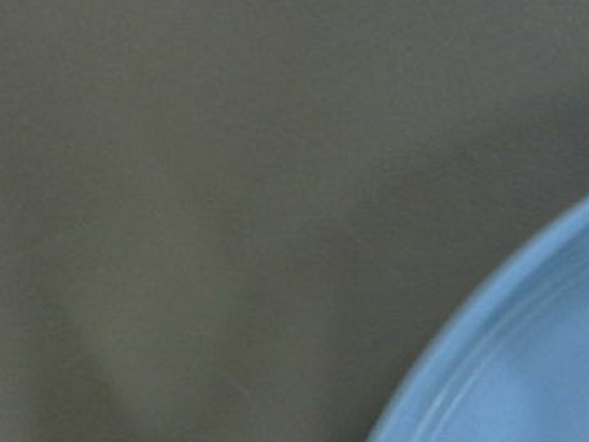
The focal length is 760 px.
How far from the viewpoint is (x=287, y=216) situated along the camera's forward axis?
0.14m

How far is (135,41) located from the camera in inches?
5.20

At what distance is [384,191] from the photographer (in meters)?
0.15

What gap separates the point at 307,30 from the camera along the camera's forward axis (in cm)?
13.8

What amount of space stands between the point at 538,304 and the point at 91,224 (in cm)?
8.9

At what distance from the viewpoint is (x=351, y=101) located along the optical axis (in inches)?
5.58

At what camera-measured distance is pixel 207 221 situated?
13.9 centimetres

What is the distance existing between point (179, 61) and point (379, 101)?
37mm

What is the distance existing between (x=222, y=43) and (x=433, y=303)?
6.4 centimetres

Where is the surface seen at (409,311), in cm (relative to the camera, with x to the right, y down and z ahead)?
(2.3, 1.8, 15.0)

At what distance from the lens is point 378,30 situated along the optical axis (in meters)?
0.14

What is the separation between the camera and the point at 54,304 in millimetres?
135

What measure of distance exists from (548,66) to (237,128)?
0.203 ft

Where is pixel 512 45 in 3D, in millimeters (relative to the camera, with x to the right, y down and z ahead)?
(41, -33, 147)

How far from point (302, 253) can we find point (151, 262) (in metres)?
0.03

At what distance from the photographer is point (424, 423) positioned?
0.15 m

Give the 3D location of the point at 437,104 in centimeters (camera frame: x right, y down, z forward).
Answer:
(2.7, -2.2, 14.6)

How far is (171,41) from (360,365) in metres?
0.07
